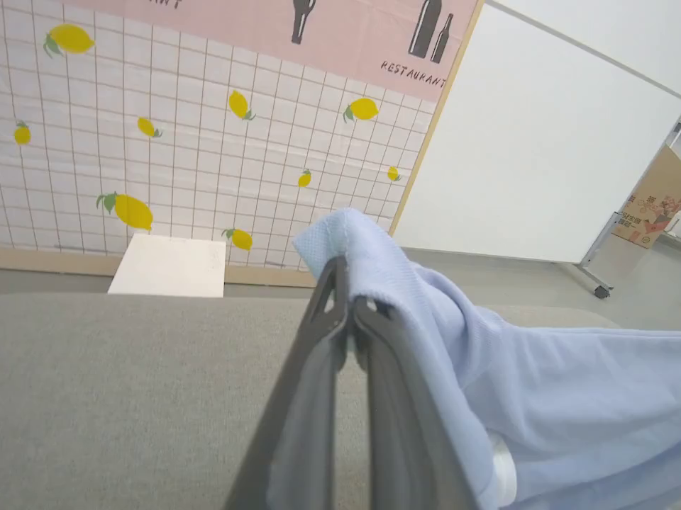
Q: does the camera sit more than 10 centimeters from the surface at x=117, y=482
[A] Yes
[B] No
A: A
Q: Could you check if the leaning cardboard box at x=660, y=194 is closer to the camera than 130 centimeters?
[A] Yes
[B] No
A: B
Q: How far into the scene is the surface at x=172, y=470, counting from the camera?
[A] 49.5 centimeters
[B] 25.5 centimeters
A: B
